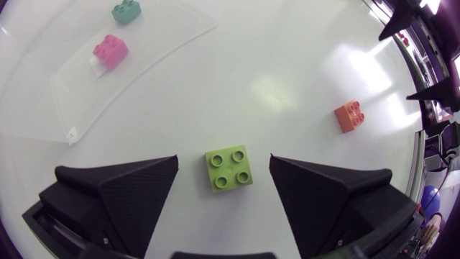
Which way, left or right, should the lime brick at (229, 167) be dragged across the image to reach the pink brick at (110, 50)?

left

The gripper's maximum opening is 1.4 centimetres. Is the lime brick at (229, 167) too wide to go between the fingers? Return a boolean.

true

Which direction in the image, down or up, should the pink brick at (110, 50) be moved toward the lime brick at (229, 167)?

down

